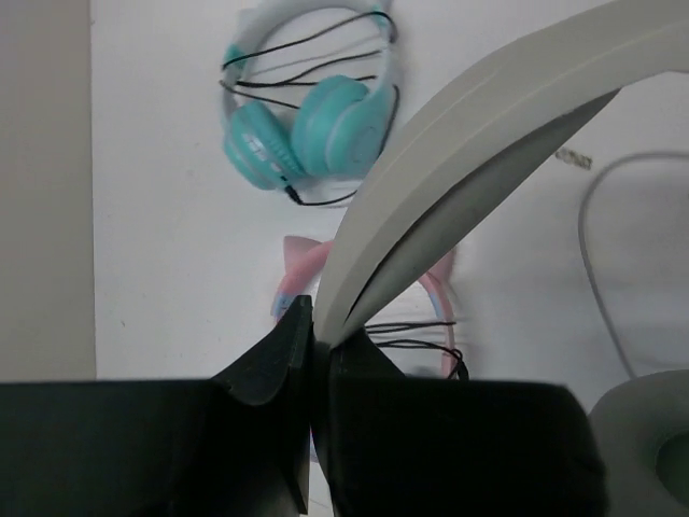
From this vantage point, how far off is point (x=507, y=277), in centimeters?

36.3

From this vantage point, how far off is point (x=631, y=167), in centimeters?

33.2

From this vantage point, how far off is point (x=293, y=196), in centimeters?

38.9

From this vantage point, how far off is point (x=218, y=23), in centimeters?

46.8

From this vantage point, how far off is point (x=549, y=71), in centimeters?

7.1

